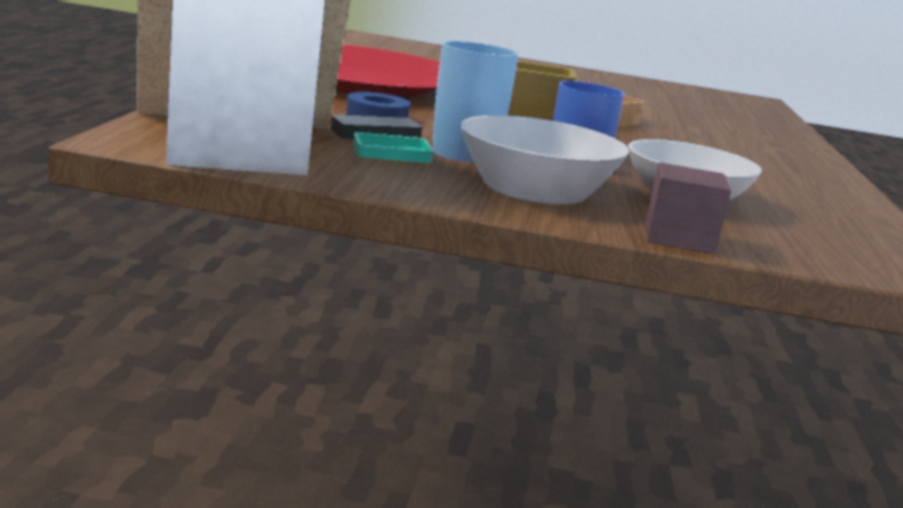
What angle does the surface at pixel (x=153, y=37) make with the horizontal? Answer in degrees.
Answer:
Approximately 64 deg
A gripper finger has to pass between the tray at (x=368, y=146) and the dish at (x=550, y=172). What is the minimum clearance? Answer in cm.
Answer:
Approximately 4 centimetres
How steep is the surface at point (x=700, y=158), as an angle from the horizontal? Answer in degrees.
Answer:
Approximately 63 deg
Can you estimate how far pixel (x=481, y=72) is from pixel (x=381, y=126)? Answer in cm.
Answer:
Approximately 11 centimetres
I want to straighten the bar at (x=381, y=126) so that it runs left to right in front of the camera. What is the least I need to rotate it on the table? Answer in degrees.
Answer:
Approximately 25 deg
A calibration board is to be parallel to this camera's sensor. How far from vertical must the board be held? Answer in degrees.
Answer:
Approximately 19 deg
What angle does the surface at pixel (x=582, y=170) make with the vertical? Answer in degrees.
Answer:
Approximately 26 deg
